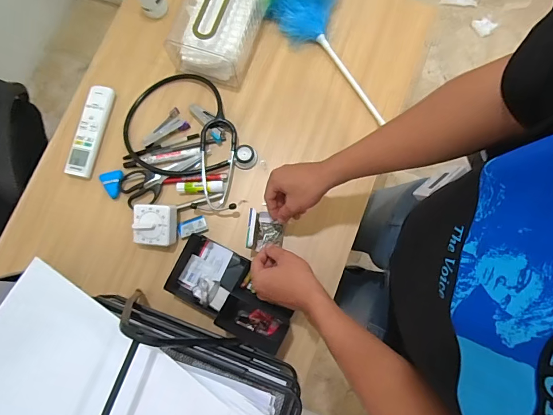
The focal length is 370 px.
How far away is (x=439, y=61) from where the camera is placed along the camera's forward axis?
1.489m

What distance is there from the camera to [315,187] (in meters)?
0.520

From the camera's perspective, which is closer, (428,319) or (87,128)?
(428,319)

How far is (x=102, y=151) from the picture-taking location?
26.73 inches

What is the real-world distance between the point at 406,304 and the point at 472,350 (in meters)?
0.125

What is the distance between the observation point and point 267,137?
697mm

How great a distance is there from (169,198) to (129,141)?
13.8 centimetres

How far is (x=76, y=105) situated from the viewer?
2.298 ft

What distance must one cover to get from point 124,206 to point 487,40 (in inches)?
61.17

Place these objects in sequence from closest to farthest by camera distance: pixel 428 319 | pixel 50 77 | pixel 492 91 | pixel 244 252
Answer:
pixel 492 91 → pixel 428 319 → pixel 244 252 → pixel 50 77

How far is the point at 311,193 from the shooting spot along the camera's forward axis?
52.6 cm

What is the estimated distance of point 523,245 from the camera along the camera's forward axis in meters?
0.269

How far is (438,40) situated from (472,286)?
4.838ft

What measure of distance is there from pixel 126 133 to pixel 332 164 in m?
0.416

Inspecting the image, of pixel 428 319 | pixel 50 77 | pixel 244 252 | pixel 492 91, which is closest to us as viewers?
pixel 492 91

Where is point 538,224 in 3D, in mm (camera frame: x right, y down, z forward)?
(184, 12, 259)

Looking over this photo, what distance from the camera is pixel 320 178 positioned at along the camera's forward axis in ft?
1.687

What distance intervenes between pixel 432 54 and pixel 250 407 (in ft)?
4.974

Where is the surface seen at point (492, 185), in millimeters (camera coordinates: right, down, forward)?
(180, -18, 306)

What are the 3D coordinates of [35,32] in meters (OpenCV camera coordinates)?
(-0.971, -0.704, 1.479)

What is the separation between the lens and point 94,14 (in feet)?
5.269

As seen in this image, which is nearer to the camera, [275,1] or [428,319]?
[428,319]

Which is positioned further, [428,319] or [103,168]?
[103,168]
